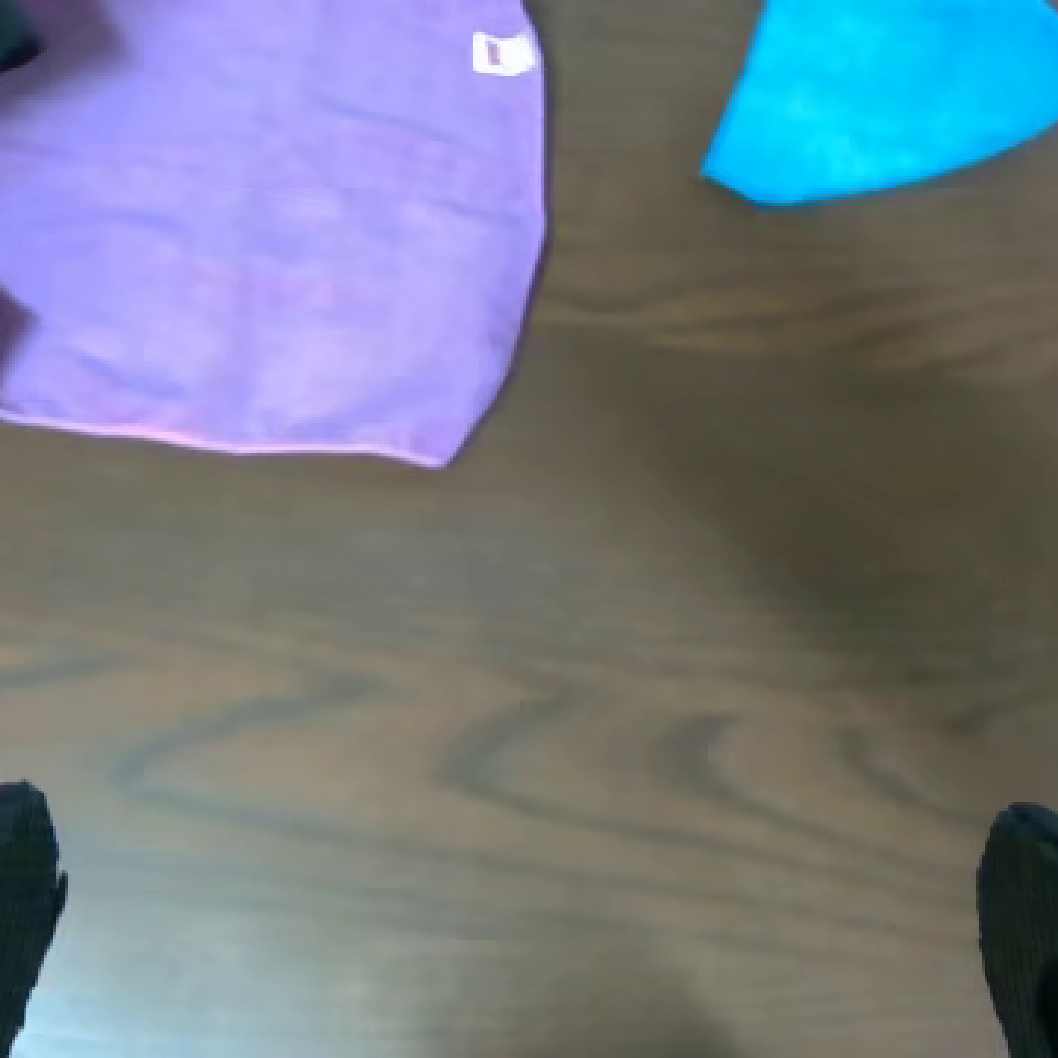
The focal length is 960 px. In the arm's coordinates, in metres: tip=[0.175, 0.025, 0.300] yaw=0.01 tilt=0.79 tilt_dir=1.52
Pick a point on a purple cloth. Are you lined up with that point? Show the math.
Purple cloth: at (230, 230)
Where the gripper would land if lowered vertically: (462, 882)
Gap right in the picture: about -0.121 m
Gap up in the picture: about 0.296 m
Picture right, in the arm's axes = (cos(yaw), sin(yaw)) = (cos(0.01), sin(0.01)) = (1.000, 0.010)
Picture up, in the arm's axes = (-sin(yaw), cos(yaw)) = (-0.010, 1.000)
Move = gap right * picture right + gap up * picture up = -0.121 * (1.000, 0.010) + 0.296 * (-0.010, 1.000) = (-0.124, 0.295) m
New position = tip + move = (0.175, 0.025) + (-0.124, 0.295) = (0.051, 0.320) m
Distance to move = sqrt((-0.124)^2 + 0.295^2) = 0.320 m
Lined up (within 0.02 m)? 0.320 >= 0.02, so no
